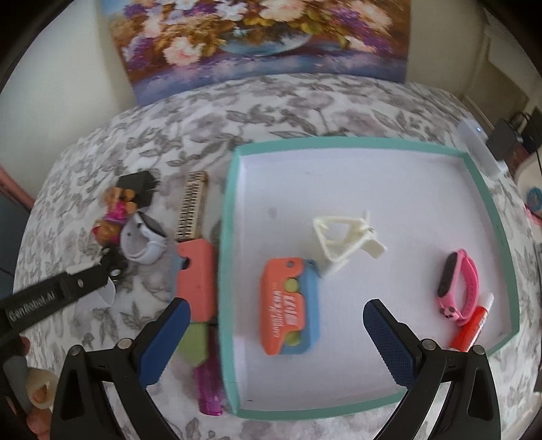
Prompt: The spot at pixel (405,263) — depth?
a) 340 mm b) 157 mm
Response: b

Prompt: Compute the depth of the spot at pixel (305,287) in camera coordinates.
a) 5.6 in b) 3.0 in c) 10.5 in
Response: a

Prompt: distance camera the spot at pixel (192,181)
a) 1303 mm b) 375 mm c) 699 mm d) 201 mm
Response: d

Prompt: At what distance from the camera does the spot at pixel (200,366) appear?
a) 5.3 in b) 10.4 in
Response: a

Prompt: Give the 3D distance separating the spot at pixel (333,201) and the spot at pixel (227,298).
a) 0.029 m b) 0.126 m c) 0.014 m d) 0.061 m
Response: b

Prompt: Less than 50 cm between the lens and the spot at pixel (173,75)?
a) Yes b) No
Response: a

